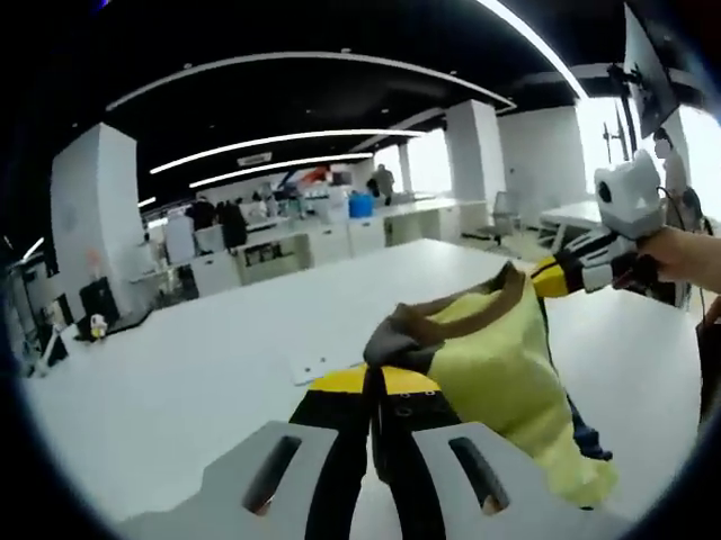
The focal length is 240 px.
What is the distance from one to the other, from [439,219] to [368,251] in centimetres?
106.1

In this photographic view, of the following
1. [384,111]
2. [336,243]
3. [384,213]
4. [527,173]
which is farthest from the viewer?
[384,111]

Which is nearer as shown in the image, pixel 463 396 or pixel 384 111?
pixel 463 396

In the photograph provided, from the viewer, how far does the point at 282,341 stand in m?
0.45

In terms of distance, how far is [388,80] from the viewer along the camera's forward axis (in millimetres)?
2776

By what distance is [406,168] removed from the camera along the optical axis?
5753 millimetres

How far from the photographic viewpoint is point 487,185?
353.2cm

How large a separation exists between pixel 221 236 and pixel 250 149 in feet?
12.84

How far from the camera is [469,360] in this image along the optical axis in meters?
0.14

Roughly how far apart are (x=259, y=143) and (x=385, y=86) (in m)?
2.83

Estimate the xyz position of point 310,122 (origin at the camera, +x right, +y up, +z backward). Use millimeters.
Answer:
(-1207, 2872, -4023)

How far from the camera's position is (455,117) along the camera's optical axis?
354.9 centimetres

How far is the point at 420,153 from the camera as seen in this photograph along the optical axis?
5327 millimetres

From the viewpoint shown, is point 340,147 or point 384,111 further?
point 340,147

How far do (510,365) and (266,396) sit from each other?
0.34 m

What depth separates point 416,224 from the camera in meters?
3.02

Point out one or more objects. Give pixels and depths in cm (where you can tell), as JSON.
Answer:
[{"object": "white table", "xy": [169, 383]}, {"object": "pale flat strip", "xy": [321, 366], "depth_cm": 37.0}, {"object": "yellow shirt", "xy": [501, 366], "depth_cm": 13.7}]

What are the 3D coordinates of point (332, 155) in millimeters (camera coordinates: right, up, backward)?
(-991, 2873, -5688)
